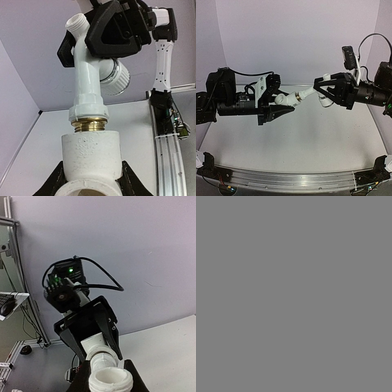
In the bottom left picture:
sideways offset of the fitting at (92, 342) from fingertips ... Left by 0.9 in
TCP to the fitting at (92, 342) along tool axis ... 2.7 in
